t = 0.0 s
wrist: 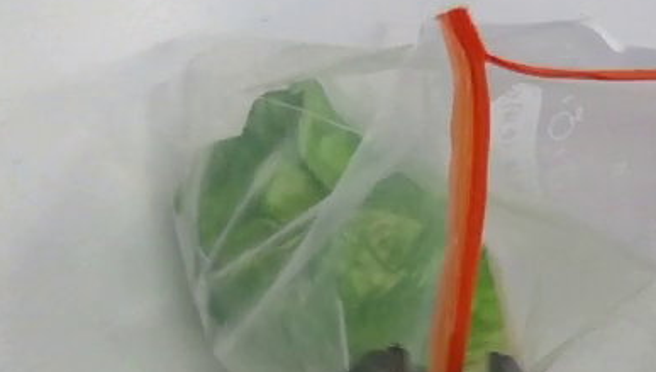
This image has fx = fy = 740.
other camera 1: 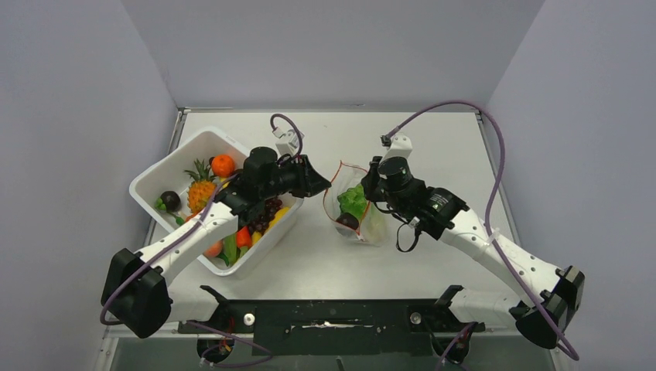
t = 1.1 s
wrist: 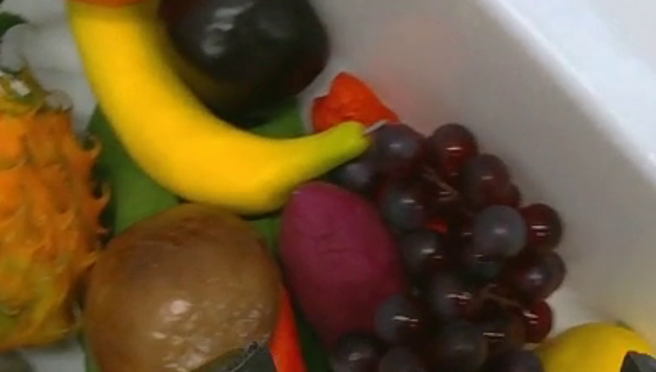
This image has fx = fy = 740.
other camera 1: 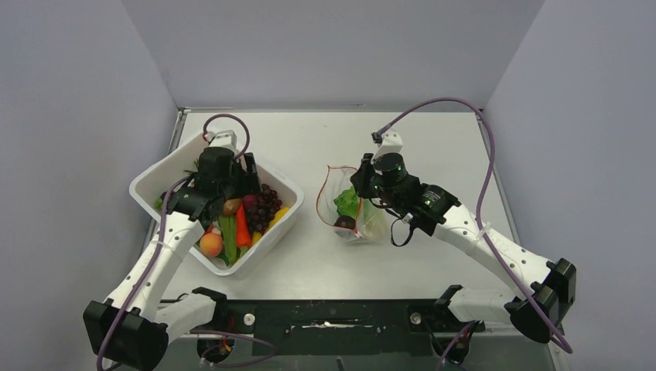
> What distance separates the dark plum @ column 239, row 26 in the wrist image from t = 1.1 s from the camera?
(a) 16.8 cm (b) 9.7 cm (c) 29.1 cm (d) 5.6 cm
c
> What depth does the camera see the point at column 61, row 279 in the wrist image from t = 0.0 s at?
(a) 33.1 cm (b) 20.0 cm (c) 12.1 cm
a
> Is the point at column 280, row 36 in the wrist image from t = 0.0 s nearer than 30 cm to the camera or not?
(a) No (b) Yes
a
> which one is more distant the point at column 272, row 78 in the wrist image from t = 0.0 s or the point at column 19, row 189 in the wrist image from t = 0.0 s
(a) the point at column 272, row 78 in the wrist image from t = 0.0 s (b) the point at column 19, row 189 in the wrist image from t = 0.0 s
a
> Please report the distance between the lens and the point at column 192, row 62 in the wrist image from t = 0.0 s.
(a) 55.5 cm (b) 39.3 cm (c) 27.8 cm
b
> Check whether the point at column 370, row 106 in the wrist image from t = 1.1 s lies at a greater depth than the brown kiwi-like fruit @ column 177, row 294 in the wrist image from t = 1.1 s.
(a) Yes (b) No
a
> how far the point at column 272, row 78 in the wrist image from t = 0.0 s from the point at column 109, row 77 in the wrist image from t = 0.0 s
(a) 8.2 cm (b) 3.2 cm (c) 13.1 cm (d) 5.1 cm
a
